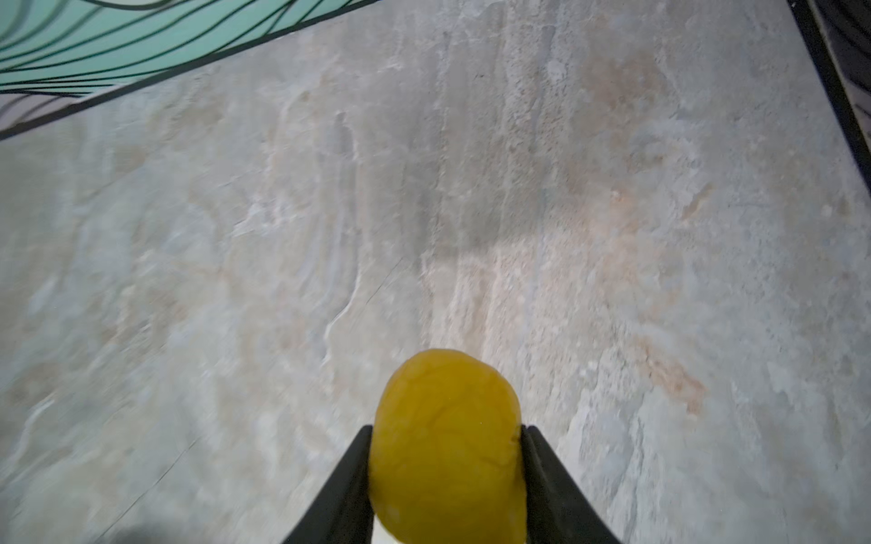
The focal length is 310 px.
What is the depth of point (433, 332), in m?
0.21
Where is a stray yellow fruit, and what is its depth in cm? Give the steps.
Position in the image: (446, 459)
Endpoints: (370, 446), (520, 446)
Size in the image = 520 − 370 = 150 px
Real size ≈ 3.9 cm
Distance = focal length × real size ÷ size in the image = 310 × 3.9 ÷ 150 = 8.1 cm
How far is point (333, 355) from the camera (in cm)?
21.3
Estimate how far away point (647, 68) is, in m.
0.21
